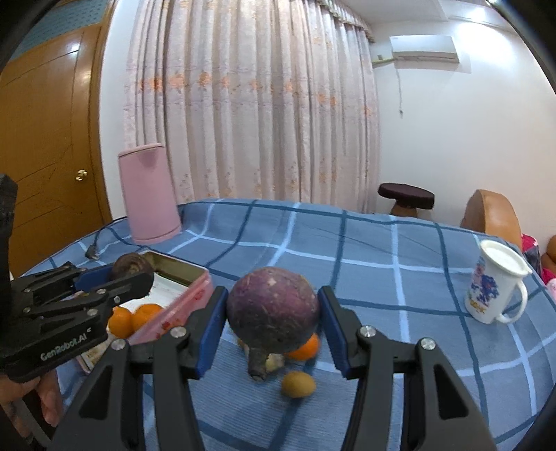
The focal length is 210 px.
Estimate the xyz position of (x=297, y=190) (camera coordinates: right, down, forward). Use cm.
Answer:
(18.9, -33.9, 151.6)

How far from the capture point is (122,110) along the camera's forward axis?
71.4cm

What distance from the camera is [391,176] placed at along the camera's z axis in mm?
2169

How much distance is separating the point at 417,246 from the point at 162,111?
117.7cm

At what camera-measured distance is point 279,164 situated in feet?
4.75

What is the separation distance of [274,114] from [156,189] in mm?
1170

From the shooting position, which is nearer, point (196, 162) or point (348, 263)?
point (348, 263)

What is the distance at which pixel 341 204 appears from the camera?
6.665 feet

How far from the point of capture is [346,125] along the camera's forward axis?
1785mm

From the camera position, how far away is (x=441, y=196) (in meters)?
1.79

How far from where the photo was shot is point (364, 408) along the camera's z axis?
40mm

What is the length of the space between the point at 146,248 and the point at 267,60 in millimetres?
1396

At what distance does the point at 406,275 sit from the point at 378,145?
7.773 ft

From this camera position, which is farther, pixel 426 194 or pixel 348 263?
pixel 426 194

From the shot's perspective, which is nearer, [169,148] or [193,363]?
[193,363]

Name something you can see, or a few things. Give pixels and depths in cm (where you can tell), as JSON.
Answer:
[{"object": "small yellow fruit", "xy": [298, 383], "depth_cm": 14.6}, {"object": "tin box", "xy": [188, 302], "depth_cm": 22.2}, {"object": "white mug", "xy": [493, 288]}, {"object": "larger purple round fruit", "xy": [273, 312], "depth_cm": 9.1}, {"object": "pink kettle", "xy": [149, 194], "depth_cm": 41.1}]

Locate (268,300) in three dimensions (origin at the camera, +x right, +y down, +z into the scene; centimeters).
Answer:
(-0.1, 2.8, 9.3)

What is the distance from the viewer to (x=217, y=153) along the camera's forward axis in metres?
1.14
